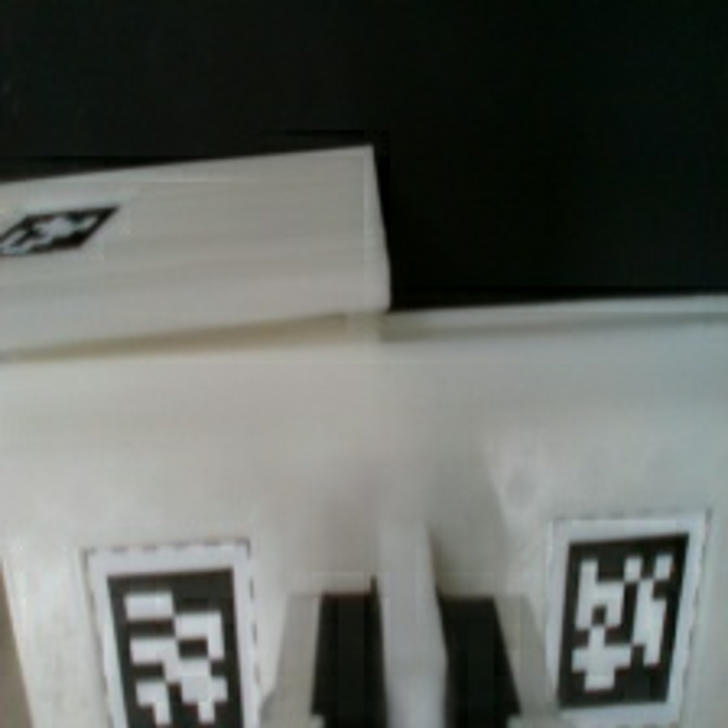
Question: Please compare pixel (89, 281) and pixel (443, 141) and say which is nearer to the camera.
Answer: pixel (89, 281)

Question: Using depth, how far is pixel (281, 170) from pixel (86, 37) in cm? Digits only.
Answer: 5

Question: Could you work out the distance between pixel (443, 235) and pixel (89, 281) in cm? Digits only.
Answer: 8

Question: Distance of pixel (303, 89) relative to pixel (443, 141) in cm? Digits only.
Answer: 3

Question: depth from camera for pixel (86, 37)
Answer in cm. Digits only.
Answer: 12

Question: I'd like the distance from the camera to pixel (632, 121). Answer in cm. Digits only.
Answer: 12

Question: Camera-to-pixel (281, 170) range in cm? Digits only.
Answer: 11

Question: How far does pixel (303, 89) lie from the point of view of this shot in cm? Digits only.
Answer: 12

